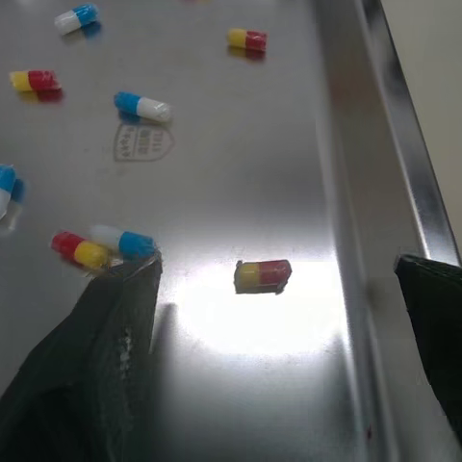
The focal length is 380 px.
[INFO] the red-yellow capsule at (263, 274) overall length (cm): 2
